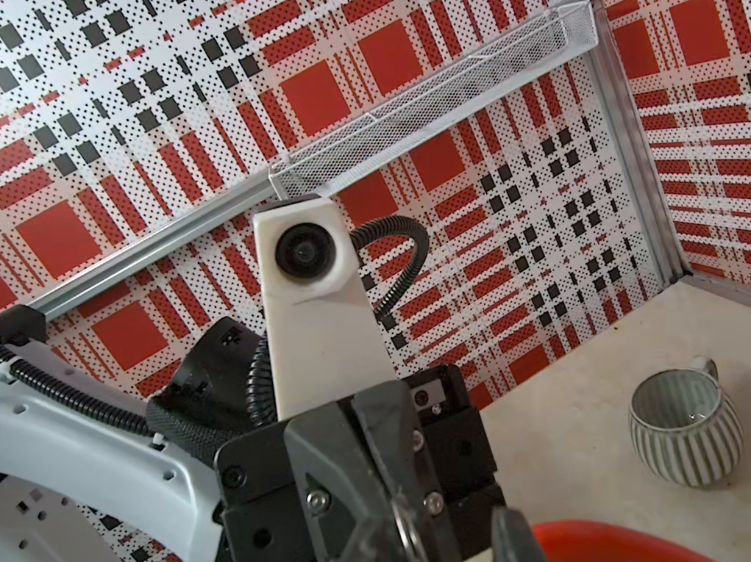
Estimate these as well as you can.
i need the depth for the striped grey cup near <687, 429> ~0.447 m
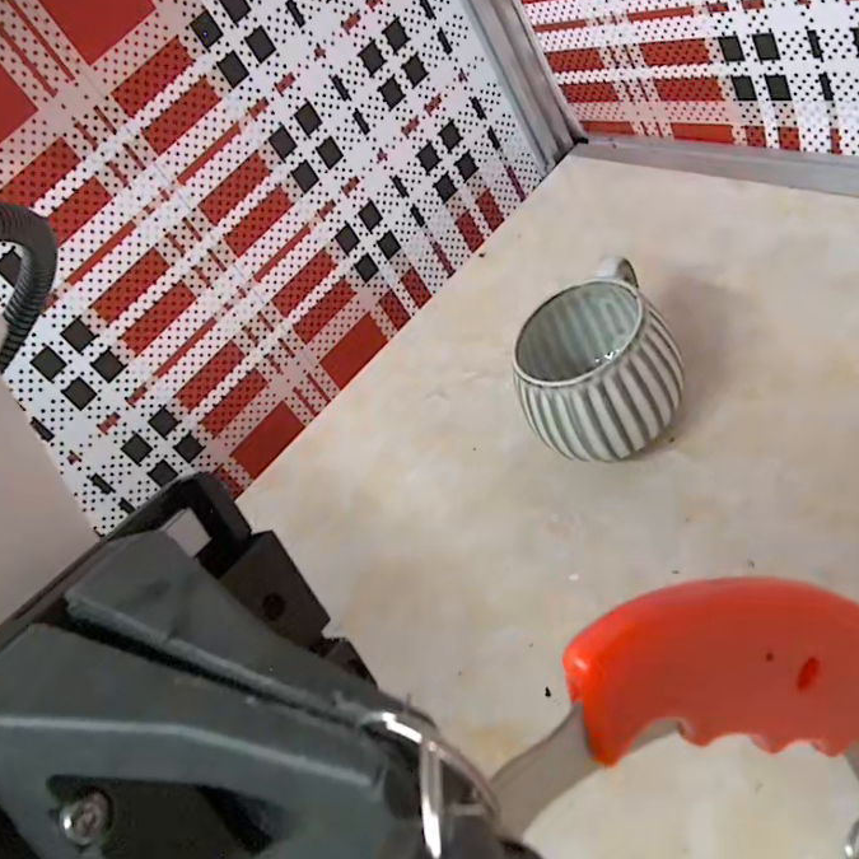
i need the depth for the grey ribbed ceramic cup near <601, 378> ~0.486 m
